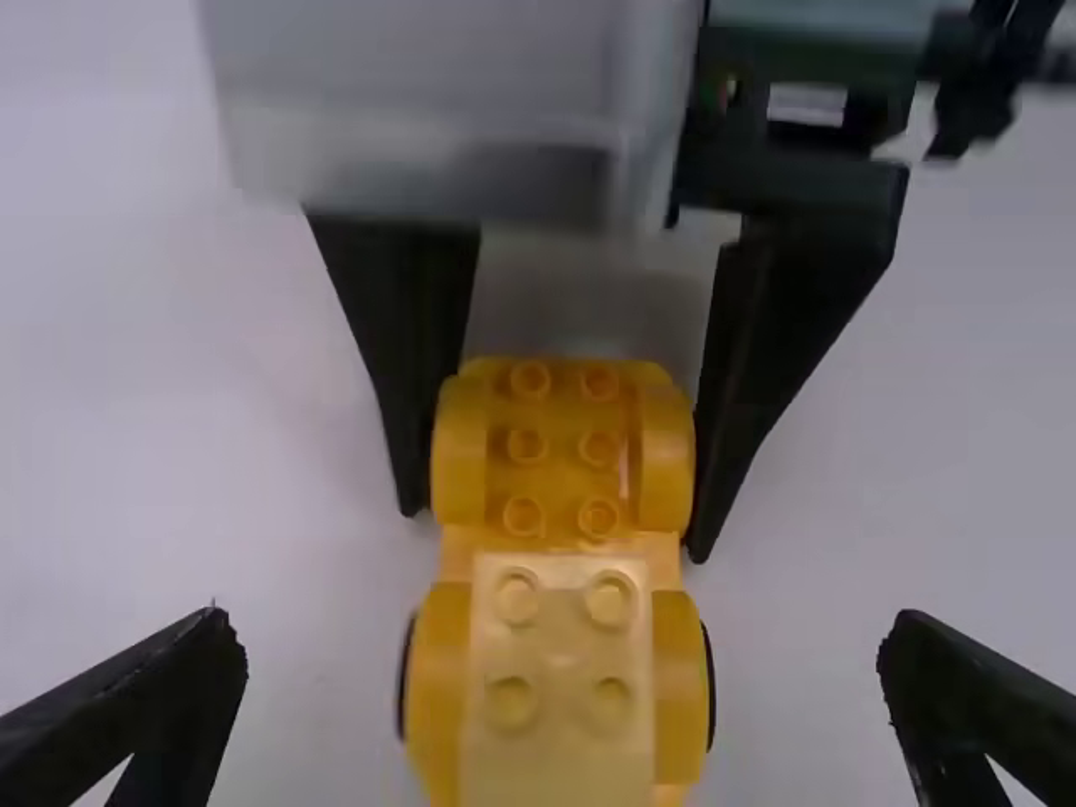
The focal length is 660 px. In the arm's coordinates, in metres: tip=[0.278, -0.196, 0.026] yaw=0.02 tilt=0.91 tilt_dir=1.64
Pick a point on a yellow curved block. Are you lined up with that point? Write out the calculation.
Yellow curved block: at (559, 681)
Going straight down, the gripper lands at: (565, 666)
Gap right in the picture ~ -0.001 m
Gap up in the picture ~ -0.003 m
Picture right, in the arm's axes = (cos(yaw), sin(yaw)) = (cos(0.02), sin(0.02)) = (1.000, 0.020)
Picture up, in the arm's axes = (-sin(yaw), cos(yaw)) = (-0.020, 1.000)
Move = gap right * picture right + gap up * picture up = -0.001 * (1.000, 0.020) + (-0.003) * (-0.020, 1.000) = (-0.001, -0.003) m
New position = tip + move = (0.278, -0.196) + (-0.001, -0.003) = (0.277, -0.199) m
Length of the move = sqrt((-0.001)**2 + (-0.003)**2) = 0.003 m
Lined up (within 0.02 m)? 0.003 < 0.02, so yes
